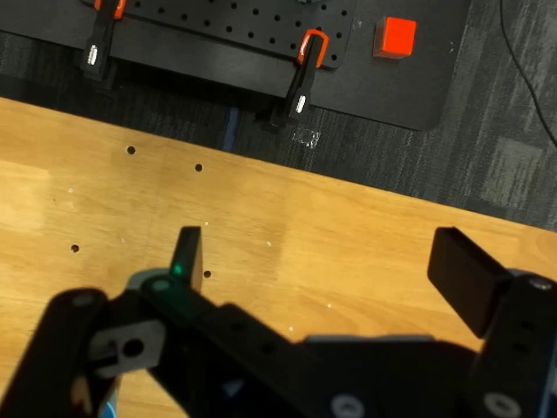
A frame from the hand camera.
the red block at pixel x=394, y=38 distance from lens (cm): 51.8
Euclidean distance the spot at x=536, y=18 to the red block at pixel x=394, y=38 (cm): 121.3
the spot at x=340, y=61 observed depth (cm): 52.1
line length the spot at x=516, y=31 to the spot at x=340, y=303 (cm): 129.1
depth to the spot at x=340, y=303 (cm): 56.8
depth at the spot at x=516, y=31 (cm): 142.7
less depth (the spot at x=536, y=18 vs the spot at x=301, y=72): spot at x=301, y=72
